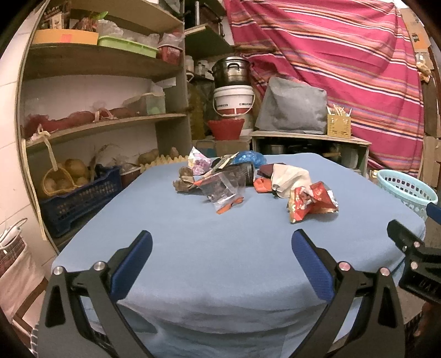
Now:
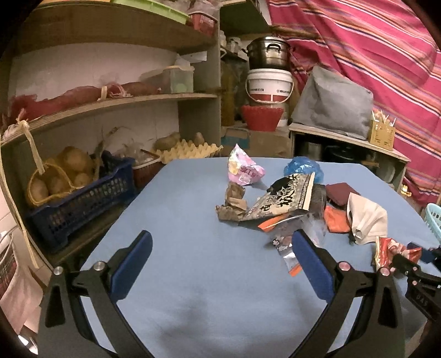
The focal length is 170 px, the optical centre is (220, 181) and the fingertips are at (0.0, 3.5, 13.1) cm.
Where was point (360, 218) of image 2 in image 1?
[279, 177]
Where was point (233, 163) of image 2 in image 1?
[191, 160]
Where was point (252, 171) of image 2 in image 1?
[203, 162]
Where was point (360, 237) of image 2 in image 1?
[280, 190]
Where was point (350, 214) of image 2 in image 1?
[272, 177]
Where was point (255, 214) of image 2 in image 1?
[196, 182]
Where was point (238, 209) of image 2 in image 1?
[188, 183]
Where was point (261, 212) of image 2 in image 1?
[200, 180]
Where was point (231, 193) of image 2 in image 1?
[183, 174]
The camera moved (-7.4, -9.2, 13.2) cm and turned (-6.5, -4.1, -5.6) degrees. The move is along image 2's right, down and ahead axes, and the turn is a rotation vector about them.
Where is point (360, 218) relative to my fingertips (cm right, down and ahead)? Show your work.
In image 1: (279, 177)
Lens distortion: too large to triangulate
Depth ~ 19.8 cm
Right of the camera ~ 22.4 cm
Down from the camera ~ 6.0 cm
Offset = (right, down, depth) - fingertips = (22.4, 6.0, 19.8) - (0.0, 3.5, 13.1) = (22.4, 2.5, 6.7) cm
Between the fingers? no
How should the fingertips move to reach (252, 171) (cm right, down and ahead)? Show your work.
In image 1: (203, 162)
Lens distortion: small
Corrected for the turn = (203, 162) rotated by (6.5, 4.1, 5.6) degrees = (218, 141)
Shift in x = 218 - 252 = -34 px
Pixels from centre = 218 - 220 = -2 px
Depth = (focal length * move right - pixels from centre * move ahead) / shift = (170 * (-7.4) - (-2) * 13.2) / (-34) = (-1258 - (-26.4)) / (-34) = -1231.6 / (-34) = 36.2 cm
Right of the camera = (x - centre x) * depth / focal length = (252 - 220) * 36.2 / 170 = 6.8 cm
Down from the camera = (y - centre y) * depth / focal length = (171 - 181) * 36.2 / 170 = -2.1 cm
Offset = (right, down, depth) - fingertips = (6.8, -2.1, 36.2) - (0.0, 3.5, 13.1) = (6.8, -5.6, 23.1) cm
Between the fingers? no
